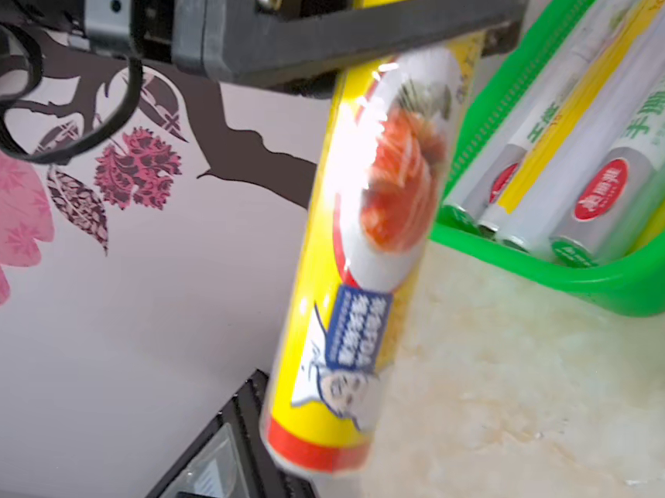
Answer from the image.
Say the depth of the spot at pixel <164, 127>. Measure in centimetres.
approx. 57.0 centimetres
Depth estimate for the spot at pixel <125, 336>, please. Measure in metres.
approx. 0.629 metres
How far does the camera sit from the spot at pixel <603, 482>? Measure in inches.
approx. 12.7 inches
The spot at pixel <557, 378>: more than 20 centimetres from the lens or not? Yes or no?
yes
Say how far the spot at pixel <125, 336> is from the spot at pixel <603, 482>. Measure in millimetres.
approx. 518 millimetres
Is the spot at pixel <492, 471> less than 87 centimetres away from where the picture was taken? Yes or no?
yes
